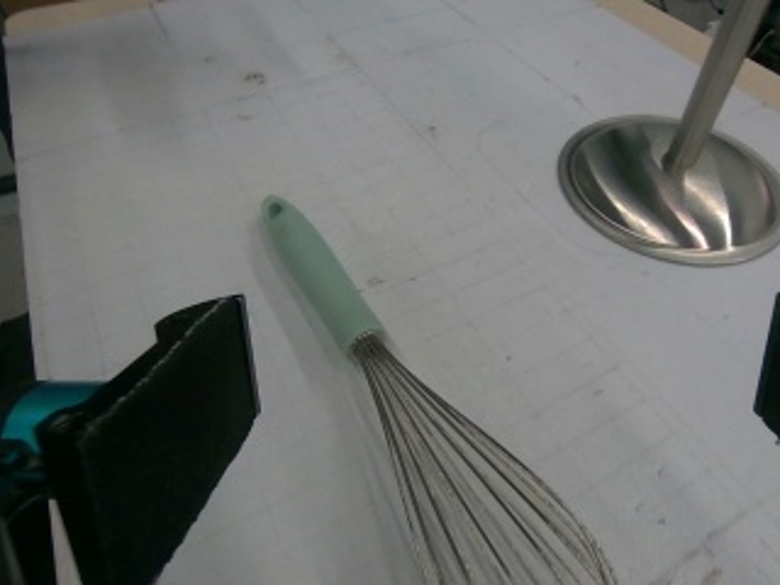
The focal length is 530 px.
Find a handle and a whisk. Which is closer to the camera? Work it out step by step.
Handle: at (303, 249), depth ≈ 27.2 cm
Whisk: at (496, 530), depth ≈ 20.8 cm
Comparison: 20.8 < 27.2
Closer to the camera: whisk
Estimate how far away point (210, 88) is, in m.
0.408
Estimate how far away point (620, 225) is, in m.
0.312
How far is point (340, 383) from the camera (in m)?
0.248
